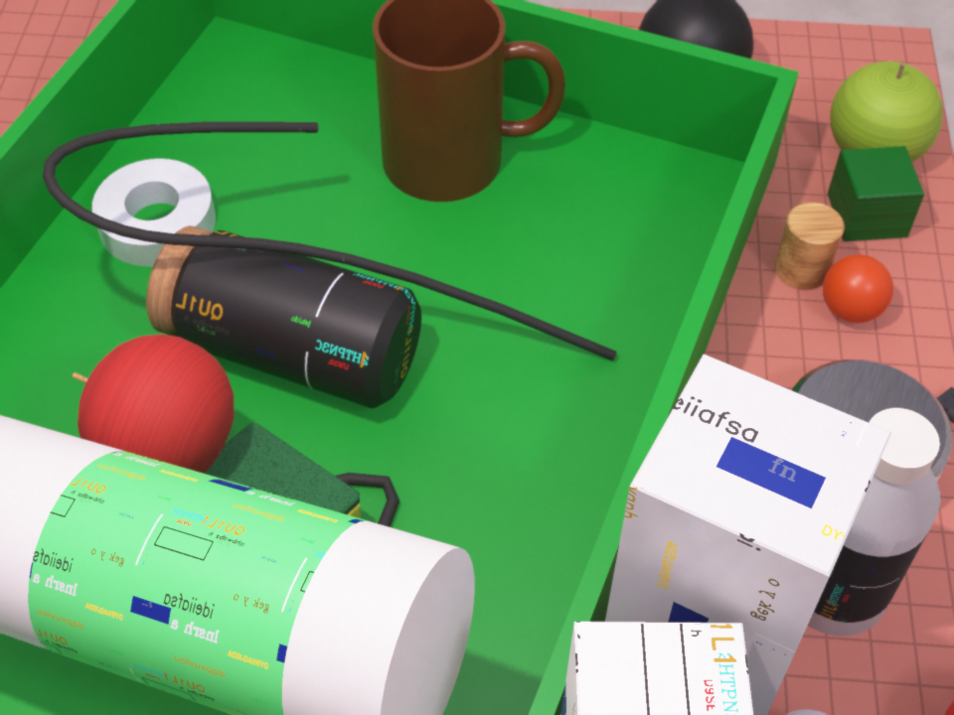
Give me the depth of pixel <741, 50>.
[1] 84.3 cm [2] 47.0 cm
1
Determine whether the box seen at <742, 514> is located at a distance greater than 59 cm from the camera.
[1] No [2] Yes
1
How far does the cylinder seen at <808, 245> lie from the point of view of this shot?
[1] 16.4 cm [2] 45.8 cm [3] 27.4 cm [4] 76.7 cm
4
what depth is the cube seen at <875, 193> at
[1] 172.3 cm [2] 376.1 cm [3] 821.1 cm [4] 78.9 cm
4
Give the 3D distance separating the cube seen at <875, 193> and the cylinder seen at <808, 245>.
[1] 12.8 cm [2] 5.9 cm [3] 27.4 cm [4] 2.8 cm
2
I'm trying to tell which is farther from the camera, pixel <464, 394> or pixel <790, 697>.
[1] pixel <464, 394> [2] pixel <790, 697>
1
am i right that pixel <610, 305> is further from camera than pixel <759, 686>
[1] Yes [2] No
1
